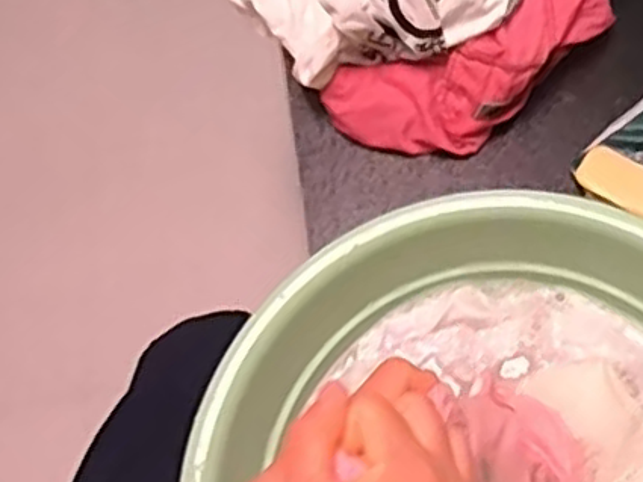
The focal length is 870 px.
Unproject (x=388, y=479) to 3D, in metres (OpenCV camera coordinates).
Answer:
(0.027, 0.091, 0.336)

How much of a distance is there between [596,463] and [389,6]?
36.4 cm

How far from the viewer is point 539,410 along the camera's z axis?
1.725 ft

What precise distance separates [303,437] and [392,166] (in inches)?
15.45

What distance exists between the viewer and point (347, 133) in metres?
0.72

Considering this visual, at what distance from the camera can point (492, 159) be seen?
2.317ft

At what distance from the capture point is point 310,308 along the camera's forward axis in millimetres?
550

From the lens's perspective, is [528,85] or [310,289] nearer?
[310,289]

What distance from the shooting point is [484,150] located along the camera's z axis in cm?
70.9

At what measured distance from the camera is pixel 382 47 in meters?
0.70

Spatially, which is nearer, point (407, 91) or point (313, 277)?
point (313, 277)

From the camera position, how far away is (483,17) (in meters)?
0.67

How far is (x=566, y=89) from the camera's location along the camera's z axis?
0.72 metres

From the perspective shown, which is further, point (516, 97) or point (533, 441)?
point (516, 97)

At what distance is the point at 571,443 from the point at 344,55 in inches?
14.04

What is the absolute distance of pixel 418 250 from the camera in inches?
22.08

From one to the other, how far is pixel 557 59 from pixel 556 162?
0.310 ft

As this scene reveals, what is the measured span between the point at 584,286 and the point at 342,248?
0.534 ft

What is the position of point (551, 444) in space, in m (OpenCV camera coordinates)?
(0.141, 0.124, 0.519)

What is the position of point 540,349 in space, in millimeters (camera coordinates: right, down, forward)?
(143, 71, 552)

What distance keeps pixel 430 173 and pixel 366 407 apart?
1.225 feet
